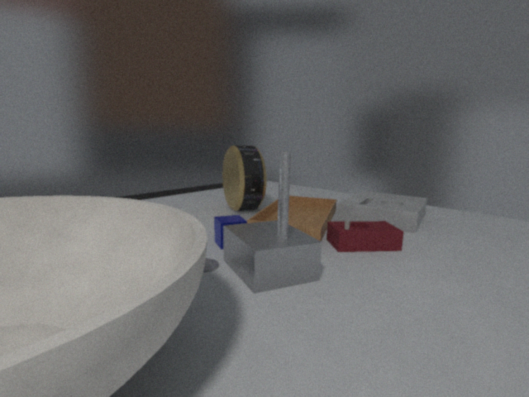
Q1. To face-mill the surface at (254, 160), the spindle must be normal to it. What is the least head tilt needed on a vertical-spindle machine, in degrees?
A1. 52

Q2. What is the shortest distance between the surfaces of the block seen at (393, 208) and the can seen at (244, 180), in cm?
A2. 8.9

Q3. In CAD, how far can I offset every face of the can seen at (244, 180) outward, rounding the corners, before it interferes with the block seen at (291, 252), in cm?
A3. 12.1

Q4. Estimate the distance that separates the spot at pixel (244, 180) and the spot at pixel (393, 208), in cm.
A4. 17.3

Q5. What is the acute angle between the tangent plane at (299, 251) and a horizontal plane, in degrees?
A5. 90

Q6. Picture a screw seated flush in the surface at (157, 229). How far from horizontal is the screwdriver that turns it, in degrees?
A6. 15

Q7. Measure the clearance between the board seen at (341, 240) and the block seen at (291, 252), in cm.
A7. 4.9

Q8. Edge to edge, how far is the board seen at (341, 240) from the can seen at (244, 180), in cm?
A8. 10.8

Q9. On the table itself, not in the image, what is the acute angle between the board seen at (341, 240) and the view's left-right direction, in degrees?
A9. 7

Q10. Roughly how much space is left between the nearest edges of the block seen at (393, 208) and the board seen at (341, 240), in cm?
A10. 4.0

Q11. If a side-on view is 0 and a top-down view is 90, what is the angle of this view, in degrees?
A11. 11

